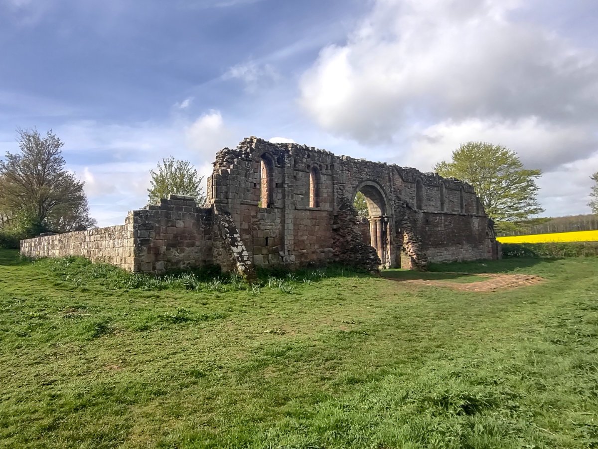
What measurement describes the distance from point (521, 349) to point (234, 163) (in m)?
10.6

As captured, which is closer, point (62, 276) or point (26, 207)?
point (62, 276)

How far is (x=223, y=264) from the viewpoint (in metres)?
12.2

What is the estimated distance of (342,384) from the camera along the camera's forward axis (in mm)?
4672

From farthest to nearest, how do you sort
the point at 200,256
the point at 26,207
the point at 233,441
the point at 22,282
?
the point at 26,207
the point at 200,256
the point at 22,282
the point at 233,441

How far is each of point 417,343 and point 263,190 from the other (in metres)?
10.2

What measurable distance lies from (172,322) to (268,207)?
27.5 ft

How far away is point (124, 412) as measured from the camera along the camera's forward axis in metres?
3.83

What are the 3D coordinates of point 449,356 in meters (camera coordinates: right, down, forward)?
(2.34, 2.06, 5.80)

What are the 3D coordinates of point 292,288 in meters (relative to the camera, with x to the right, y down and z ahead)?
(-0.19, 1.91, 11.25)

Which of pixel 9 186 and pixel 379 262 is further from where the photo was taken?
pixel 9 186

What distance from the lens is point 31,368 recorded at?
4855mm

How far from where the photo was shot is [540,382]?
4.70 m

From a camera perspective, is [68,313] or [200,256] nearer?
[68,313]

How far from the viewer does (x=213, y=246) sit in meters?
12.7

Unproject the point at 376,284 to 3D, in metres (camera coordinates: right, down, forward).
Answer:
(2.69, 2.07, 12.90)

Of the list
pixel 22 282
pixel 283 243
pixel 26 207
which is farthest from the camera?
pixel 26 207

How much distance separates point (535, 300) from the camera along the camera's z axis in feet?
37.2

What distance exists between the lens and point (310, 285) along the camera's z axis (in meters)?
12.1

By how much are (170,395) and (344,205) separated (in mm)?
14328

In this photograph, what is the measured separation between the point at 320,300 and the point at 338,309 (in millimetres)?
973

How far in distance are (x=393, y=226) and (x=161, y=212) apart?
14081 millimetres

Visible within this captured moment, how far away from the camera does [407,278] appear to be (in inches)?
643
